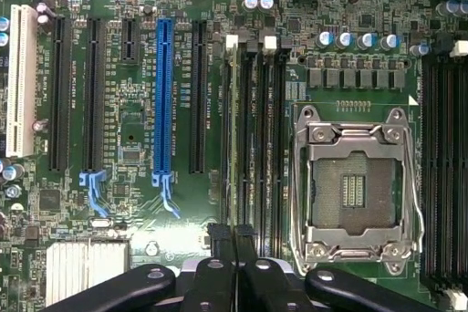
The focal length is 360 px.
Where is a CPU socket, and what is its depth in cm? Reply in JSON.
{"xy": [353, 185], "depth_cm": 21.9}
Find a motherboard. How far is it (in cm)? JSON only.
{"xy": [234, 88], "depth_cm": 21.5}
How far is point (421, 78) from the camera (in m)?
0.225
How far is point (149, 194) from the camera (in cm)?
21.6
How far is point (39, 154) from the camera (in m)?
0.214
